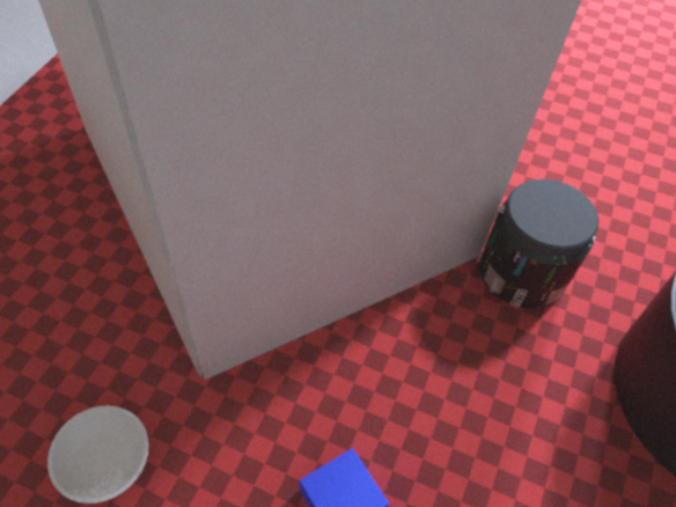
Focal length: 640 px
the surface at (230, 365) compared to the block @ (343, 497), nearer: the block @ (343, 497)
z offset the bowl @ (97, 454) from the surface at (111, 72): 8.5 in
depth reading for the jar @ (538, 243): 21.5 in
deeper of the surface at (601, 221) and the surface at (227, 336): the surface at (601, 221)
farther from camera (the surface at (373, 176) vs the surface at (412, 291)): the surface at (412, 291)
